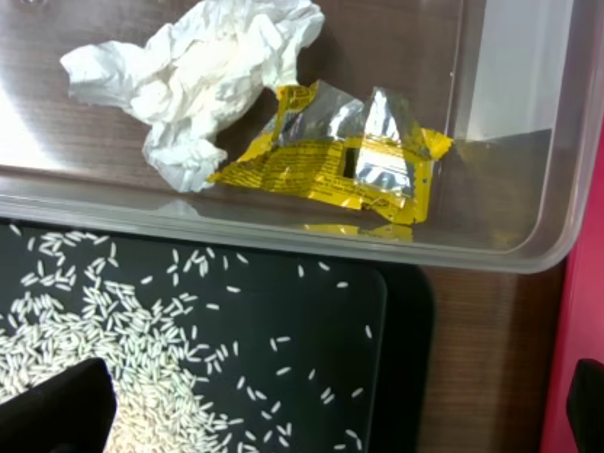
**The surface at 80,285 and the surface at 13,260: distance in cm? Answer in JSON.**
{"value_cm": 3.0}

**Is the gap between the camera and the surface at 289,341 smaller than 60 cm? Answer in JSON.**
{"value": true}

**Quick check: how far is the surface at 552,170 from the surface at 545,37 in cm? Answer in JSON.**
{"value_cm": 5.5}

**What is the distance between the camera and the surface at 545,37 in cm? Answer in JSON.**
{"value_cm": 16.9}

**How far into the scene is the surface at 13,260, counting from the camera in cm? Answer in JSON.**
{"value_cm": 22.0}

